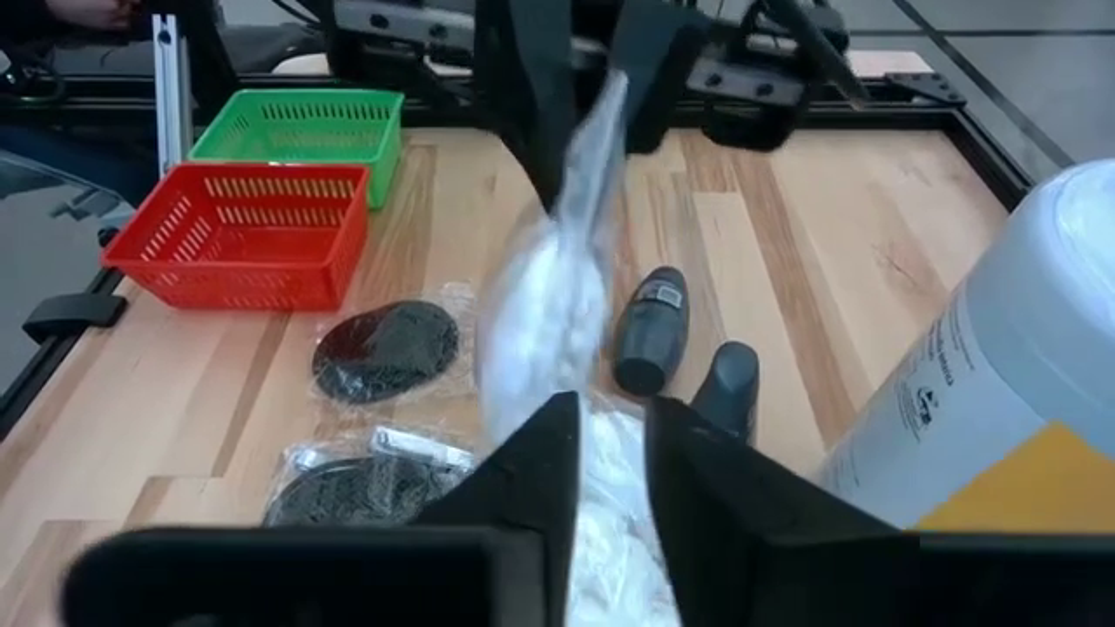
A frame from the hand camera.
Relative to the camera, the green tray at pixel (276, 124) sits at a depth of 20 in.
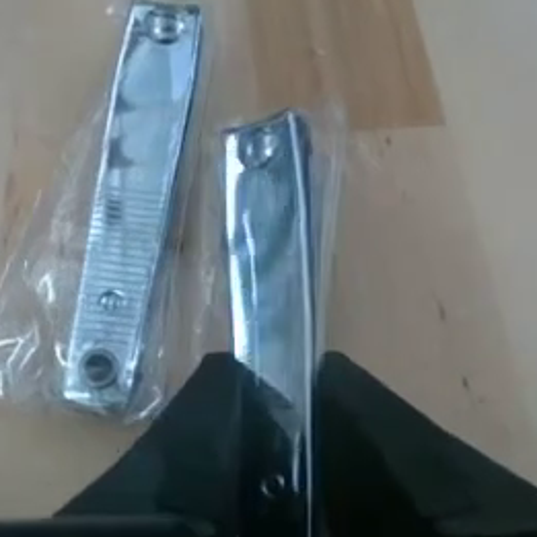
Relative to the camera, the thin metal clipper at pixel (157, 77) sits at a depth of 5 in.
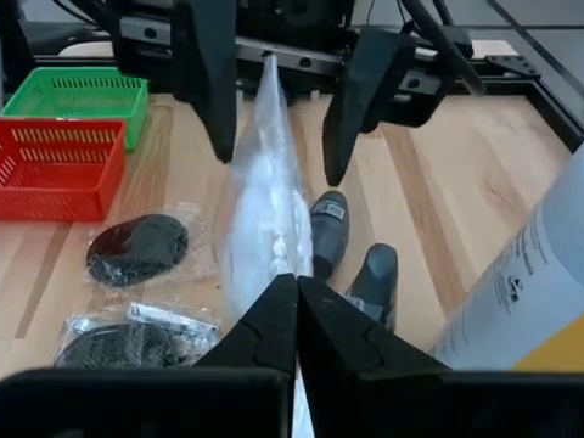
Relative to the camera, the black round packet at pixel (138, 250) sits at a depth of 15 in.
